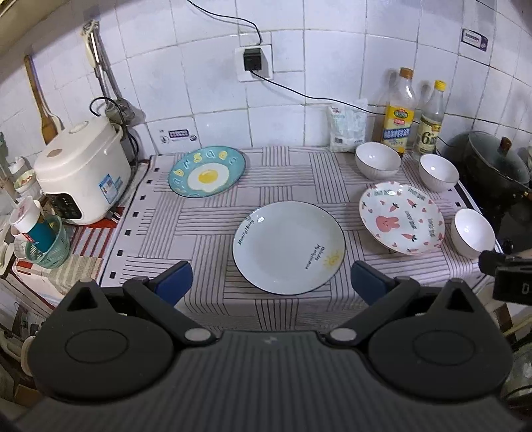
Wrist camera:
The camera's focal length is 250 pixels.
Okay, the white plate near (288, 248) versus the blue egg plate near (207, 171): which one's closer to the camera?
white plate

Is the breadth of the white plate near (288, 248) smaller than 160mm? Write 1 for yes and 0 for no.
0

Where along the depth axis is the rice cooker near (81, 169), counting from the camera (millimetres)?
458

Depth estimate for the pink rabbit plate near (401, 218), please. In millimetres, please.
510

